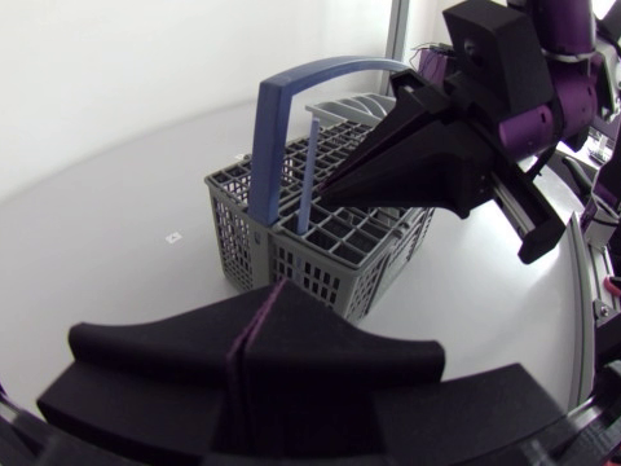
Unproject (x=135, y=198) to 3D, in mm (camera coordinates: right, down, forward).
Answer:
(-270, -49, 393)

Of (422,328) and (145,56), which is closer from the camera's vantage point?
(422,328)

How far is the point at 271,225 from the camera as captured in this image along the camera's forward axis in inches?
7.21

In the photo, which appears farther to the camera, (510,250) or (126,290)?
(510,250)

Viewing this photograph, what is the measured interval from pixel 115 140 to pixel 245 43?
1.443ft

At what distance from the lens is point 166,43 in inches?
19.99

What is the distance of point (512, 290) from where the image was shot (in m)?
0.310

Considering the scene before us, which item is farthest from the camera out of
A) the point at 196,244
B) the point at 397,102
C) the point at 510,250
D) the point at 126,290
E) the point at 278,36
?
the point at 278,36

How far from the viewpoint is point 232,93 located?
0.739m

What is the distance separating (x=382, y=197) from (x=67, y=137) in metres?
0.635

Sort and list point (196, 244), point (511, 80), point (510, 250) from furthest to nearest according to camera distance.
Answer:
point (510, 250) > point (196, 244) > point (511, 80)

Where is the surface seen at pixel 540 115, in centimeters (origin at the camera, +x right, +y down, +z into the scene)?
(12.9, -6.1, 11.6)

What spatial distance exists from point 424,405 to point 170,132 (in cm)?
69.7

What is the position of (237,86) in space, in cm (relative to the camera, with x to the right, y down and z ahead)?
(-20.6, -41.6, 74.1)

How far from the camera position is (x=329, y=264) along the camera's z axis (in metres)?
0.168

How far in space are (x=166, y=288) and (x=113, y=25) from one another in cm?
55.0

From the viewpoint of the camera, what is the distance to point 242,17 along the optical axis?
62.1cm

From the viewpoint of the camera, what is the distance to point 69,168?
450 mm

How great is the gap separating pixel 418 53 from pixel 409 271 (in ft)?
5.116

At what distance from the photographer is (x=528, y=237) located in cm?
10.0

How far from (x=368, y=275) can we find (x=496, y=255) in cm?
28.4

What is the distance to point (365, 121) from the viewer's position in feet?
1.993

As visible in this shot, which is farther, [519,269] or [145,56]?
[145,56]
